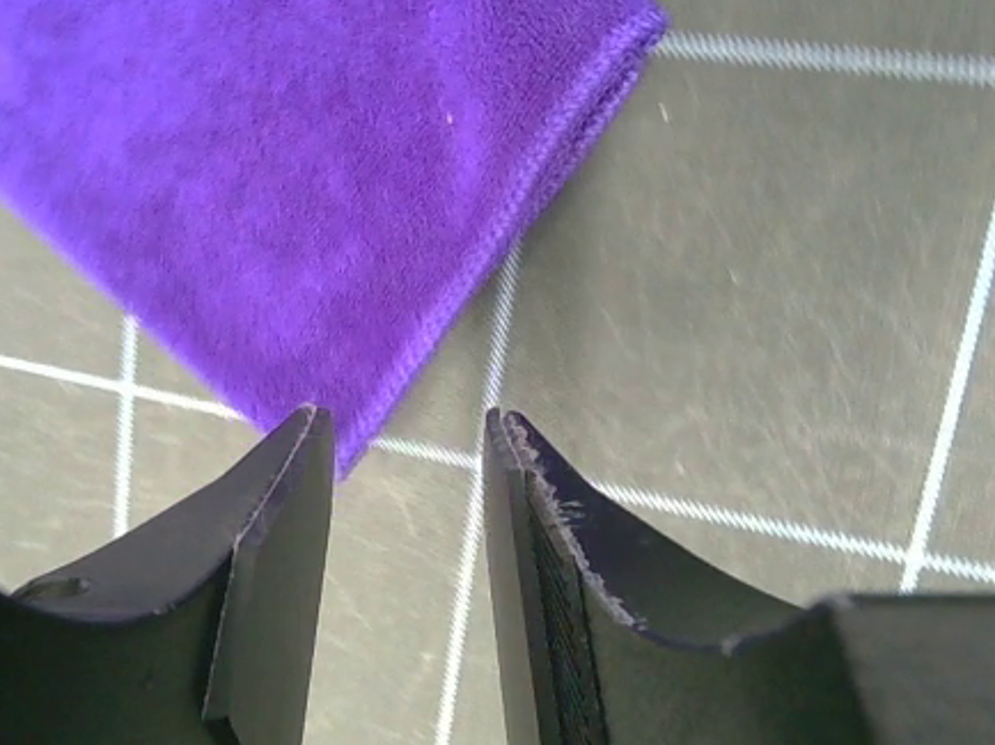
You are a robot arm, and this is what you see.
Q1. From the tips of the fingers, how far is it to the towel at 257,35, in centimetres?
A1. 12.5 cm.

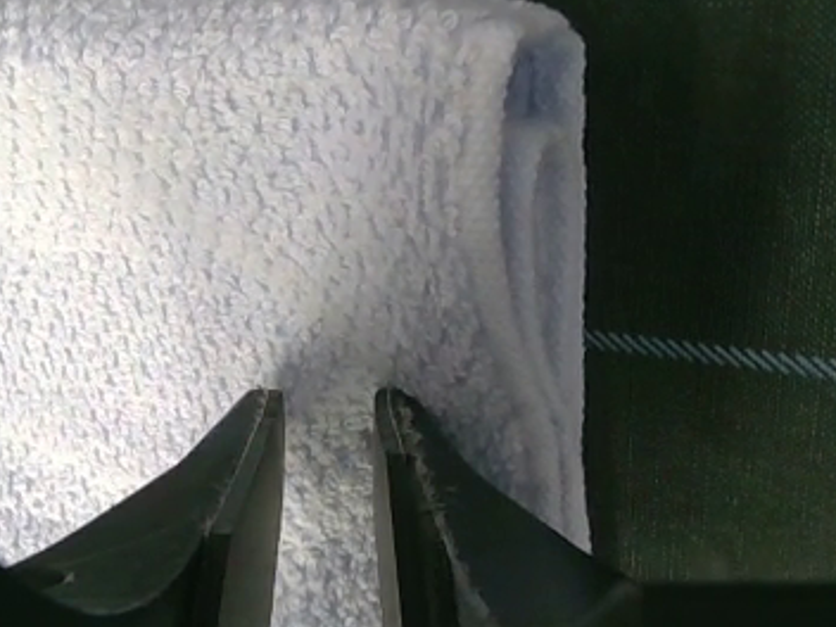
Q2. From the tips of the fingers, how far is it to the white towel at 46,214, in centimetres?
A2. 6.0 cm.

